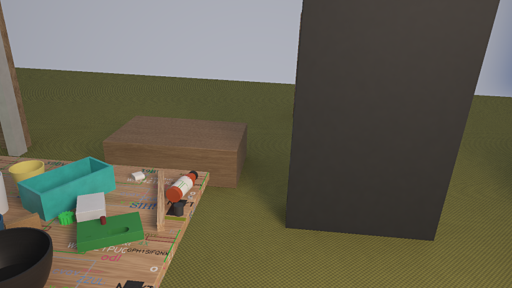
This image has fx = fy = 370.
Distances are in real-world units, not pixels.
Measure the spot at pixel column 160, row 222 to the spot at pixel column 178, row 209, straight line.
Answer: ~6.9 centimeters.
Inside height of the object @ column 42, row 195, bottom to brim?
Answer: ~7.0 centimeters.
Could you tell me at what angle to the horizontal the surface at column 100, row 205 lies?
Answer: ~1 degree.
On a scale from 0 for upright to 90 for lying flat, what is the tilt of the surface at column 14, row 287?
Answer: ~9 degrees.
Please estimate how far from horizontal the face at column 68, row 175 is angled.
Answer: ~90 degrees.
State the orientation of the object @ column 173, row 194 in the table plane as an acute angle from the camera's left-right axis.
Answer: ~74 degrees.
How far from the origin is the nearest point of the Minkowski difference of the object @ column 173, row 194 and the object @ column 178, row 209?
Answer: ~4.0 centimeters.
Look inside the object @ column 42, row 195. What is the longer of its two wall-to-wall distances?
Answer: ~19.7 centimeters.
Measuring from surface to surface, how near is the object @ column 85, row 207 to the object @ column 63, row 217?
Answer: ~0.9 centimeters.
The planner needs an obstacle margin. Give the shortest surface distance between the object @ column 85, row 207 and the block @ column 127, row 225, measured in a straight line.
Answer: ~1.5 centimeters.
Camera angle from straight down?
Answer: ~68 degrees.
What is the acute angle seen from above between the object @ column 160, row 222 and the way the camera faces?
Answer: ~14 degrees.
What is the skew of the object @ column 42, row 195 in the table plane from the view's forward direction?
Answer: ~32 degrees.
